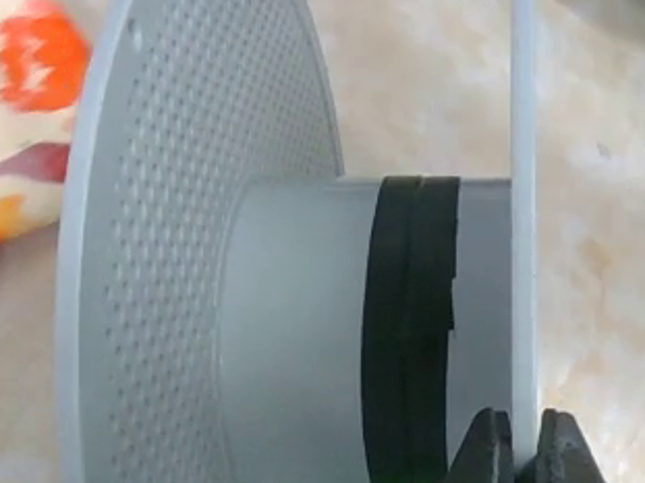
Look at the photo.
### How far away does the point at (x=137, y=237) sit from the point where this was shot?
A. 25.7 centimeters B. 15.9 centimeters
B

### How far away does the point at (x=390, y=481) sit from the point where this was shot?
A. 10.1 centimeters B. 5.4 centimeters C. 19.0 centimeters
C

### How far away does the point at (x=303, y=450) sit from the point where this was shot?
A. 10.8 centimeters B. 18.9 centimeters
B

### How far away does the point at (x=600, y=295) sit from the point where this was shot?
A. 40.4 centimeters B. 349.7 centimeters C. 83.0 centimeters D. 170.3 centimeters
A

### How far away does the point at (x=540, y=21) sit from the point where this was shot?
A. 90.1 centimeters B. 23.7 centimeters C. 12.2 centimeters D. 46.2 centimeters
D

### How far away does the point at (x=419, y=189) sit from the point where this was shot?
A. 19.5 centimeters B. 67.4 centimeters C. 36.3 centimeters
A

